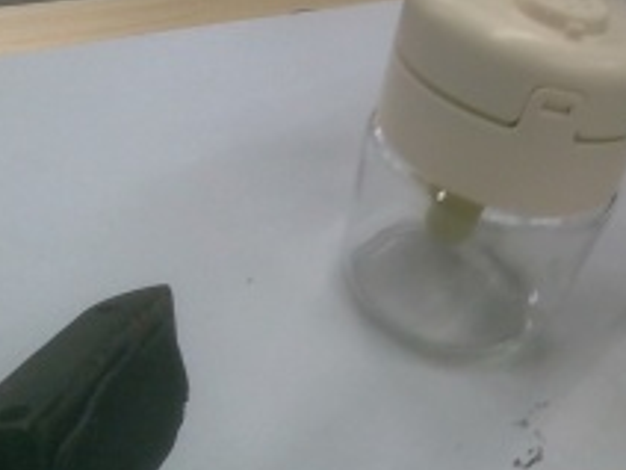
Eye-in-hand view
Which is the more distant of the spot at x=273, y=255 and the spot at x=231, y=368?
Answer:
The spot at x=273, y=255.
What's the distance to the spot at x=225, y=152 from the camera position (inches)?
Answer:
11.8 inches.
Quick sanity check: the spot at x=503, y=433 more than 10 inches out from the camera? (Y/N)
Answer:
N.
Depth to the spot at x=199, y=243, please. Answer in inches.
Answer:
9.9 inches.
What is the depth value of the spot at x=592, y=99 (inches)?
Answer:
6.1 inches.
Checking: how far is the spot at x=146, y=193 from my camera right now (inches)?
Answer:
10.6 inches.
